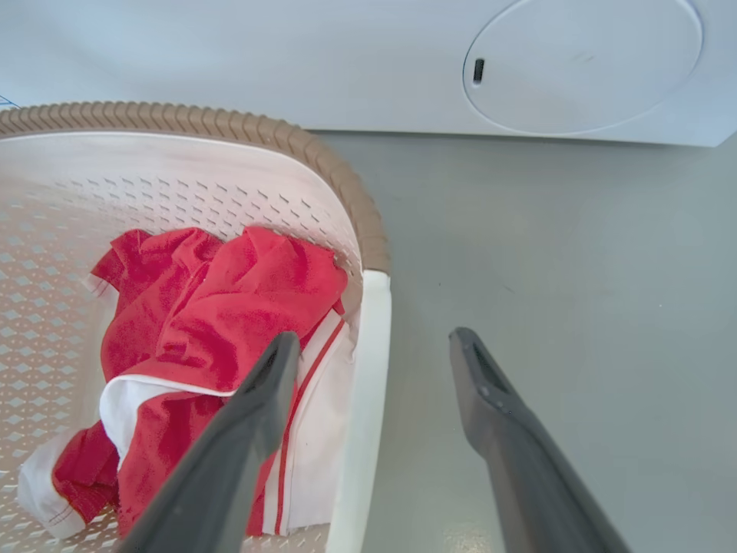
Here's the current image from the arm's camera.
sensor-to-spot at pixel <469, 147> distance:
27.9 cm
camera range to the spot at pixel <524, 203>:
25.9 cm
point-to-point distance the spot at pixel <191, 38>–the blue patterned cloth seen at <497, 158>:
blue patterned cloth not visible
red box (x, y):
no red box in this image
